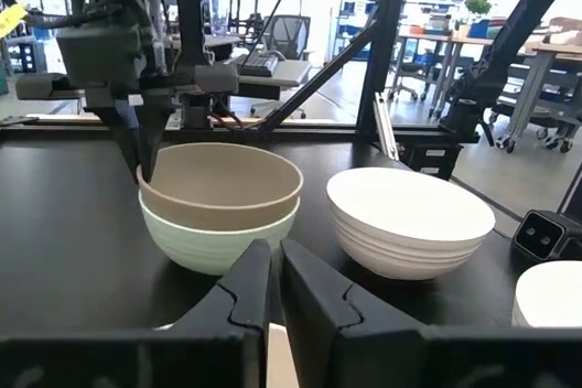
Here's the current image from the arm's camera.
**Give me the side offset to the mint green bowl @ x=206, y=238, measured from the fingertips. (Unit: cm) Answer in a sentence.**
My estimate is 3.9 cm to the left.

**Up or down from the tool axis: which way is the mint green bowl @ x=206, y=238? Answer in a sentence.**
Go down.

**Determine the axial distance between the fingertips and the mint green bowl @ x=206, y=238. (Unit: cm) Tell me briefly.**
About 15.6 cm.

